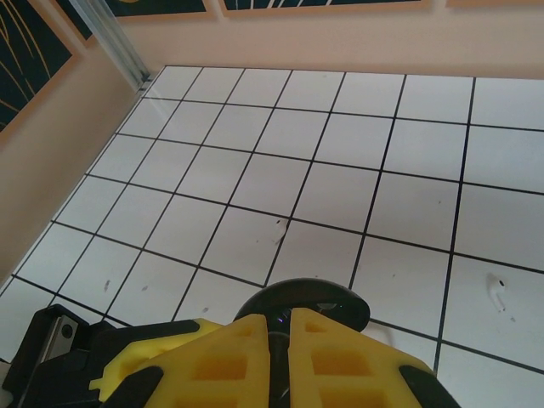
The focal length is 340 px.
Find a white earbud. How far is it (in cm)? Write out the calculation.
Location: (496, 292)
Edges: (496, 277), (496, 309)
Size in the image = 309 - 277 = 32 px
True size ~ 3.4 cm
Depth = focal length * true size / size in the image = 340 * 3.4 / 32 = 36.1 cm
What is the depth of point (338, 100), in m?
0.552
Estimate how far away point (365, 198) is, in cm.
44.6
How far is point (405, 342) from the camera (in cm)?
34.8
